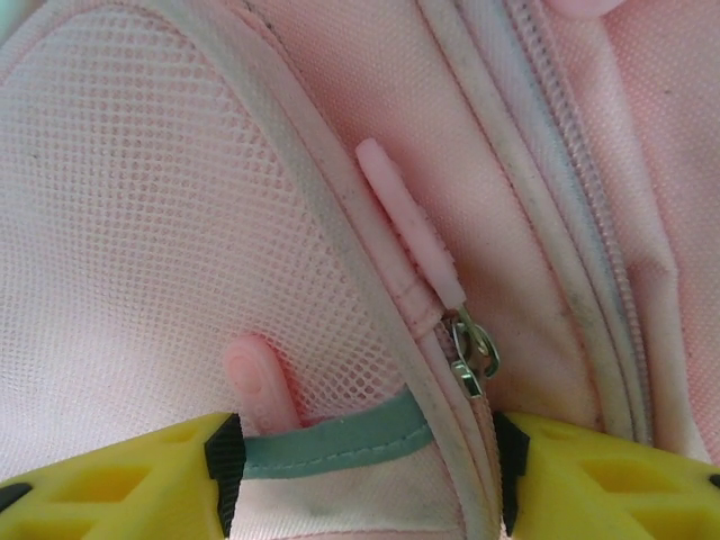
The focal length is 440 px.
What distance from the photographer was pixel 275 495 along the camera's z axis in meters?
0.091

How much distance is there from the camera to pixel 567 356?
0.245ft

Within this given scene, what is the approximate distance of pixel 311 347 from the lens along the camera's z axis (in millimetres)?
76

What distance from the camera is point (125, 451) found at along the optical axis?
0.073 meters

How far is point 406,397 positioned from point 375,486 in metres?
0.022

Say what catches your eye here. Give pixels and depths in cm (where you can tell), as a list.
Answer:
- metal slider (473, 354): 7.3 cm
- mesh pocket (168, 226)

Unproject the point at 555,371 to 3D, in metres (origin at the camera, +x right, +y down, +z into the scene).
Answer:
(0.034, 0.018, 0.076)

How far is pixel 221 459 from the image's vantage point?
8.1cm

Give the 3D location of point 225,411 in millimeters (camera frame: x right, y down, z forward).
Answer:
(-28, 30, 92)

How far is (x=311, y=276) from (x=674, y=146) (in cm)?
5.9

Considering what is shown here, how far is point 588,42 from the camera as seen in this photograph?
0.060 m

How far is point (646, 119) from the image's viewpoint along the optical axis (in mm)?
66

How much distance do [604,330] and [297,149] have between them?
0.056 m

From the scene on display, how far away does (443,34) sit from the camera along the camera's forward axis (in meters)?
0.064

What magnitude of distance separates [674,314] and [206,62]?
8.3 cm
